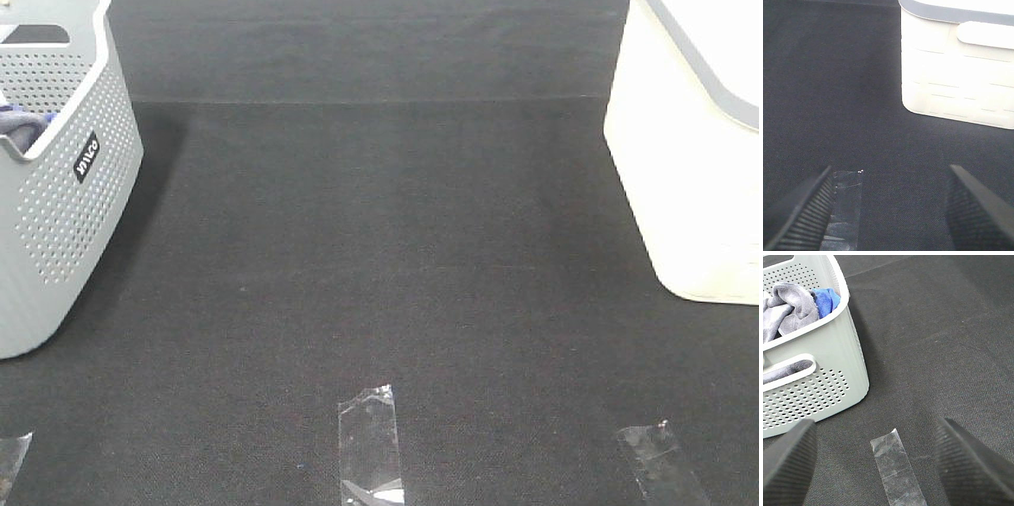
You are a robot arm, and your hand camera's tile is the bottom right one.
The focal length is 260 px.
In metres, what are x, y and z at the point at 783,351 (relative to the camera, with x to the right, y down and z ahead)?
(-0.124, -0.034, 0.297)

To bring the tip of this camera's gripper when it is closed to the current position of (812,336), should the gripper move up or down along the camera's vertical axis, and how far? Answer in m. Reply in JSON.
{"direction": "up", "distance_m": 0.078}

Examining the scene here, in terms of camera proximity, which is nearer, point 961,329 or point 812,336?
point 812,336

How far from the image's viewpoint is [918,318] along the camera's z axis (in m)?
0.558

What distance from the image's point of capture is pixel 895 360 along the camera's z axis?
494mm

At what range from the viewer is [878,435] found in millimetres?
406

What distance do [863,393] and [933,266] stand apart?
1.418 ft

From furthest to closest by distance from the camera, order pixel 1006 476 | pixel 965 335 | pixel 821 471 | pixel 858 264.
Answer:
pixel 858 264, pixel 965 335, pixel 821 471, pixel 1006 476

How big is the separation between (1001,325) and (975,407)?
7.72 inches

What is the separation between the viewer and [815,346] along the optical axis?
0.313 meters

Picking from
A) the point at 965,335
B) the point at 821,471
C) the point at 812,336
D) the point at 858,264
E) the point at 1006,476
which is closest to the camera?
the point at 1006,476

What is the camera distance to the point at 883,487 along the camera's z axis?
359 mm

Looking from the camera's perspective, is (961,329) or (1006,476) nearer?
(1006,476)

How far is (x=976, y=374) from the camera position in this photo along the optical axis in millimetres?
447

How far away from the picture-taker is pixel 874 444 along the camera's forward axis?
39.9 centimetres

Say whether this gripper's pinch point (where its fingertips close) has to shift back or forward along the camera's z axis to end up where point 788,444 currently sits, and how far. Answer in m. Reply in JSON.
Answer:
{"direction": "back", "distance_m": 0.032}

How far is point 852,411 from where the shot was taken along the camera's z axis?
0.440 m

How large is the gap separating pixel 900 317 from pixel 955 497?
0.504 metres

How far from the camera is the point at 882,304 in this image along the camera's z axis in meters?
0.610

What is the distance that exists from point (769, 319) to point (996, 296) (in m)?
0.464

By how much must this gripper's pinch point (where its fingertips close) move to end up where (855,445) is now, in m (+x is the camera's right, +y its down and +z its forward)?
(-0.045, 0.074, 0.280)

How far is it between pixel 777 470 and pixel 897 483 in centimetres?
30.8

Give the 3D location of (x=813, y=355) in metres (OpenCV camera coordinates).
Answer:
(-0.096, -0.031, 0.322)

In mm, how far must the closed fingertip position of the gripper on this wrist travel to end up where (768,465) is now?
53

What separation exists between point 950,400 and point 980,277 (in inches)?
13.86

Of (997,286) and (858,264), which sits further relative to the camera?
(858,264)

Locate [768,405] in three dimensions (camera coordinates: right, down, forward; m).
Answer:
(-0.171, 0.036, 0.364)
